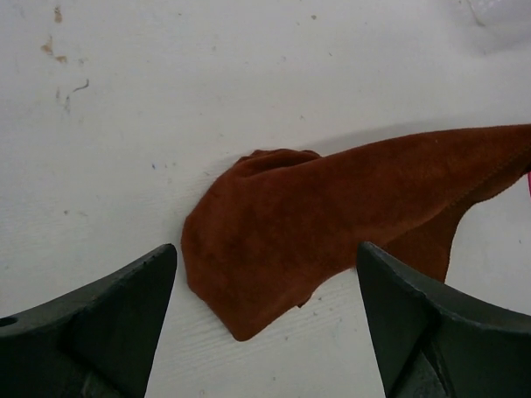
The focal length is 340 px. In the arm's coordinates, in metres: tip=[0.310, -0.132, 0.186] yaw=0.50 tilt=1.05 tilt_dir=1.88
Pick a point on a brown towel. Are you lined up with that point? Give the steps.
Brown towel: at (281, 223)
Going straight down, the gripper lands at: (218, 249)
Error right in the picture ≈ 0.048 m
Error up in the picture ≈ 0.022 m
Picture right, in the arm's axes = (cos(yaw), sin(yaw)) = (cos(0.50), sin(0.50)) = (0.878, 0.479)
Picture up, in the arm's axes = (-sin(yaw), cos(yaw)) = (-0.479, 0.878)
Move = error right × picture right + error up × picture up = 0.048 × (0.878, 0.479) + 0.022 × (-0.479, 0.878) = (0.032, 0.042) m
Goal = tip + move = (0.310, -0.132) + (0.032, 0.042) = (0.342, -0.090) m
Length of the move = √(0.032² + 0.042²) = 0.053 m
Lined up (within 0.02 m)? 0.053 ≥ 0.02, so no
